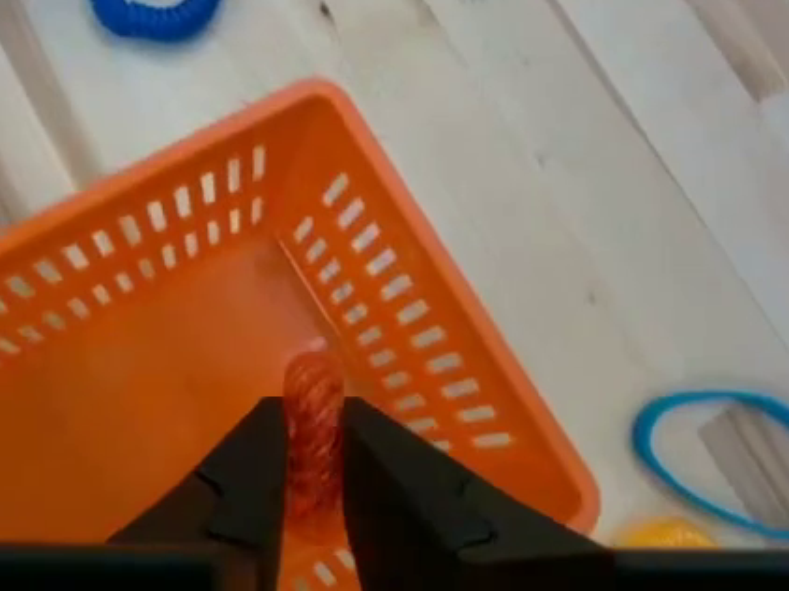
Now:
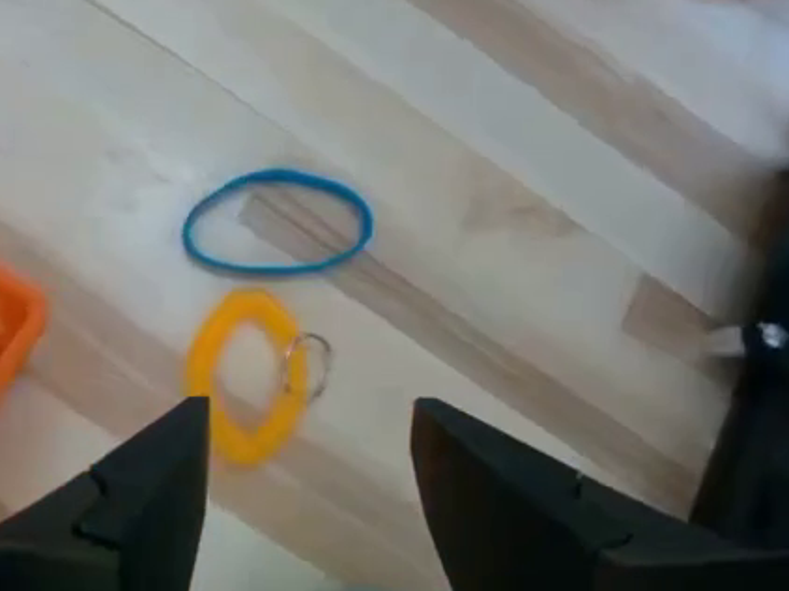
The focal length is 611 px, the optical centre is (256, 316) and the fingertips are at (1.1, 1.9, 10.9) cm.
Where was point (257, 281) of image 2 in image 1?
[694, 514]
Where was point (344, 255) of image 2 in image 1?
out of view
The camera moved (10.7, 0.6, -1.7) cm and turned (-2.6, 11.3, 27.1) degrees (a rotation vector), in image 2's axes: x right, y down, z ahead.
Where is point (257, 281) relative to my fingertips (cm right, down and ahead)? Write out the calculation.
In image 1: (694, 514)
Lens distortion: small
With the camera's turn undone = (694, 514) rotated by (2.6, -11.3, -27.1) degrees = (563, 296)
Shift in x = 563 − 257 = 306 px
Pixels from centre = 563 − 256 = 307 px
Depth = (focal length × move right − pixels from centre × move ahead) / shift = (611 × 10.7 − 307 × (-1.7)) / 306 = (6537.7 − (-521.9)) / 306 = 7059.6 / 306 = 23.1 cm
Right of the camera = (x − centre x) × depth / focal length = (257 − 256) × 23.1 / 611 = 0.0 cm
Down from the camera = (y − centre y) × depth / focal length = (281 − 316) × 23.1 / 611 = -1.3 cm
From the fingertips = (right, down, depth) − fingertips = (0.0, -1.3, 23.1) − (1.1, 1.9, 10.9) = (-1.1, -3.2, 12.2) cm
If I closed now, would that point be between the fingertips? no
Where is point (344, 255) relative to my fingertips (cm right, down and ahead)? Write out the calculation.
In image 1: out of view, so can't triangulate
Depth by eye ≈ 23.4 cm
Right of the camera = (x − centre x) × depth / focal length = (344 − 256) × 23.4 / 611 = 3.4 cm
Down from the camera = (y − centre y) × depth / focal length = (255 − 316) × 23.4 / 611 = -2.3 cm
From the fingertips = (right, down, depth) − fingertips = (3.4, -2.3, 23.4) − (1.1, 1.9, 10.9) = (2.3, -4.2, 12.5) cm
If I closed now, would that point be between the fingertips? no
